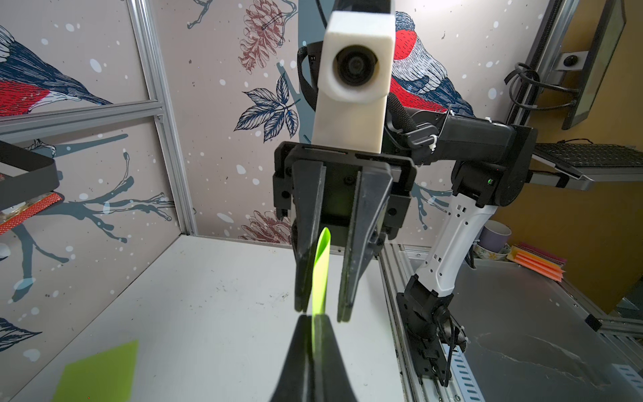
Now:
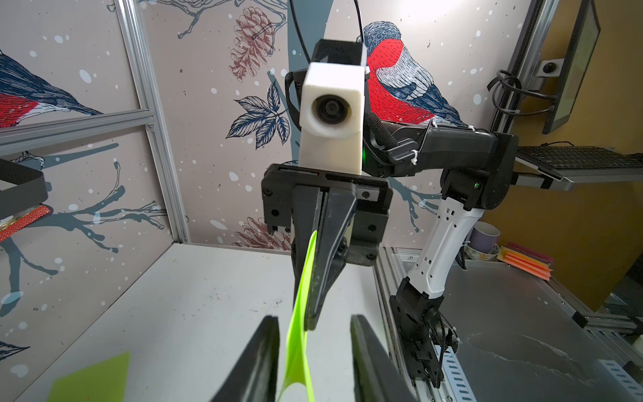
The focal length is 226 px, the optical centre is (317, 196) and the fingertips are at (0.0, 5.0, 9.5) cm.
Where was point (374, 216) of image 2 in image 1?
[396, 198]
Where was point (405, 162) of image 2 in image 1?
[423, 148]
